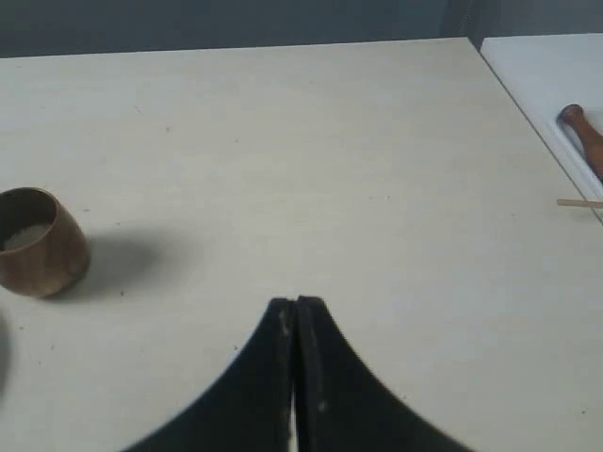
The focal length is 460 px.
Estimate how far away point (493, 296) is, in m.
0.419
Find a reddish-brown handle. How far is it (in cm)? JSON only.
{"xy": [583, 134], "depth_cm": 53.2}
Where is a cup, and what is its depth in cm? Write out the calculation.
Pixel: (39, 244)
Edges: (45, 191), (45, 297)
Span in pixels = 297 - 191 = 106 px
Actual span ≈ 8.7 cm
Distance = focal length · actual span / span in pixels = 460 · 8.7 / 106 = 37.8 cm
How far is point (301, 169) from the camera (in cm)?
52.0
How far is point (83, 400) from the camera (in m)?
0.350
